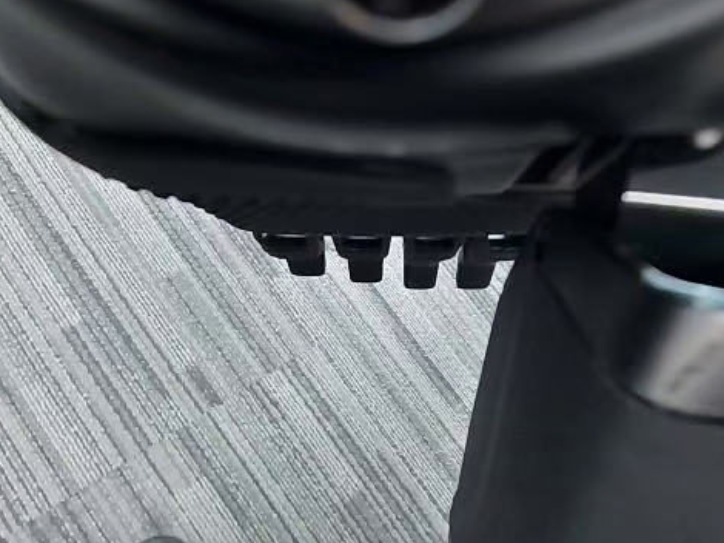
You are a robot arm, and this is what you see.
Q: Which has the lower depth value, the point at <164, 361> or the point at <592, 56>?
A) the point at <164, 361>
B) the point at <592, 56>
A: B) the point at <592, 56>
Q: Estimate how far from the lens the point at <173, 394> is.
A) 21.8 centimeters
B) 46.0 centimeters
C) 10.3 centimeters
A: B) 46.0 centimeters
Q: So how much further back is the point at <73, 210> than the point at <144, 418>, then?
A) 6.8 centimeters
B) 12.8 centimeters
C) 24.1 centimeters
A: A) 6.8 centimeters
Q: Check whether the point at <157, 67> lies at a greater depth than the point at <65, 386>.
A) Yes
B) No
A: B) No
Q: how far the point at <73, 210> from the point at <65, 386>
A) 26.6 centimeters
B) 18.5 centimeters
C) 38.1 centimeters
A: B) 18.5 centimeters
